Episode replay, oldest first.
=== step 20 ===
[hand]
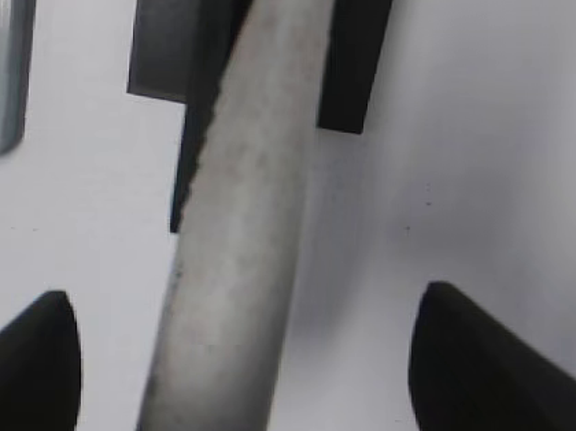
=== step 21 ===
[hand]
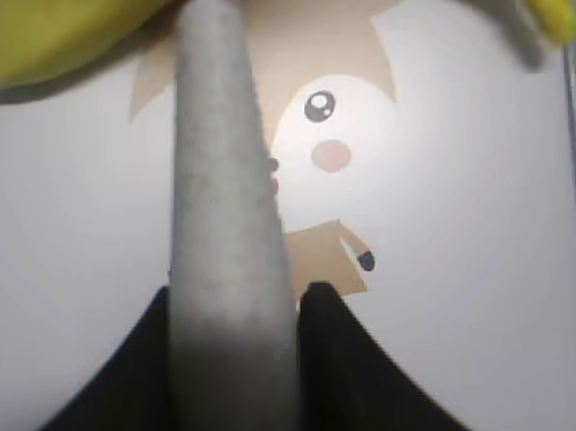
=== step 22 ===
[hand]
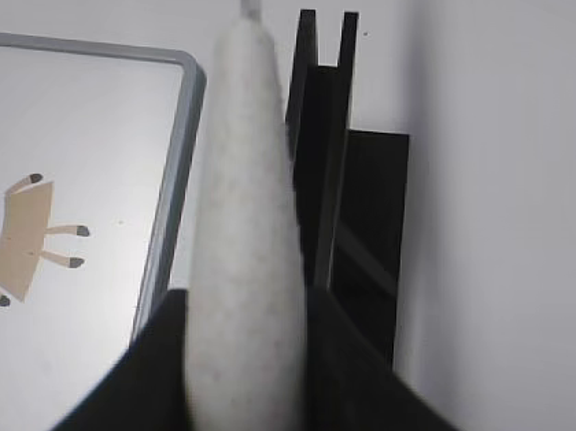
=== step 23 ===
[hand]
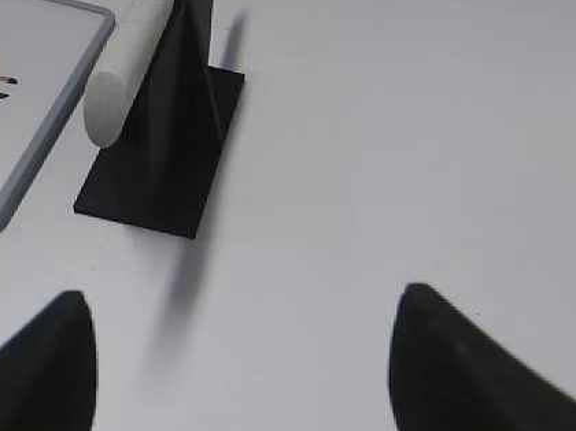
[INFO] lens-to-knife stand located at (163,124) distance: 380 mm
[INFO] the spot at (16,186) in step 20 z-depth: 229 mm
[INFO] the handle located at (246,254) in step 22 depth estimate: 94 mm
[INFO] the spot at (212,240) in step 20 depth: 89 mm
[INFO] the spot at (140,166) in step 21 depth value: 221 mm
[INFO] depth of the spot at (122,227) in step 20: 236 mm
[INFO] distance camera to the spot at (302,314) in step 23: 393 mm
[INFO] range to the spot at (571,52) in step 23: 588 mm
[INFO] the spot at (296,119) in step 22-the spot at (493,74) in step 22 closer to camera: the spot at (296,119) in step 22
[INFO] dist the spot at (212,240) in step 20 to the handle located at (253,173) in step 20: 11 mm
